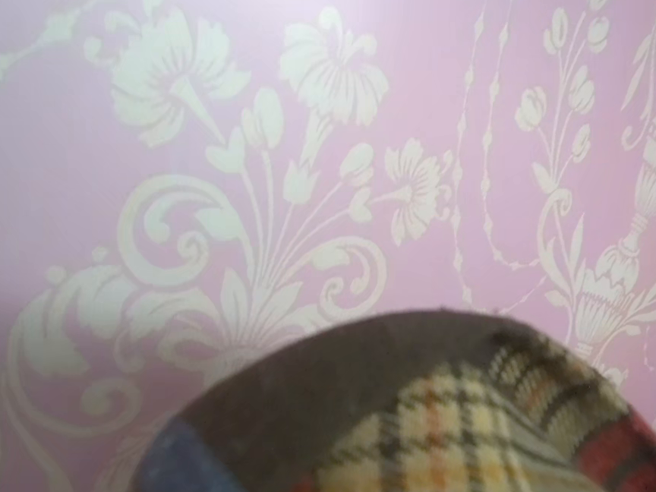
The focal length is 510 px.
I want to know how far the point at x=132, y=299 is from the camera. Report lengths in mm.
213mm

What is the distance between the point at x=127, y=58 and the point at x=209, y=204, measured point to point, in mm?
54mm

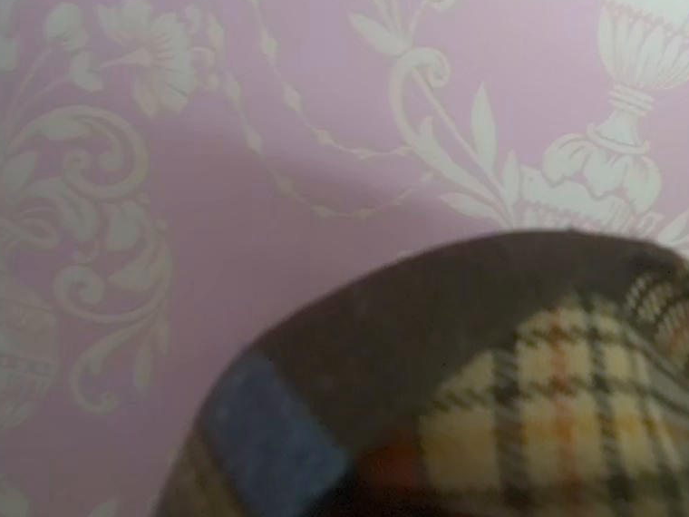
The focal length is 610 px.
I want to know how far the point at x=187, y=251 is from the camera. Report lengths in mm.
338mm

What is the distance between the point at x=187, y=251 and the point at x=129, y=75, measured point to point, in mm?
82mm

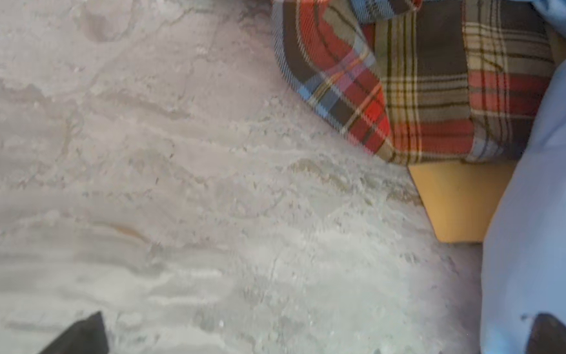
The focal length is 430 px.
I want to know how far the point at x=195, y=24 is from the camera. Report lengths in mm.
242mm

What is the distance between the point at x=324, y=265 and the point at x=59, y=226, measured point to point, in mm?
122mm

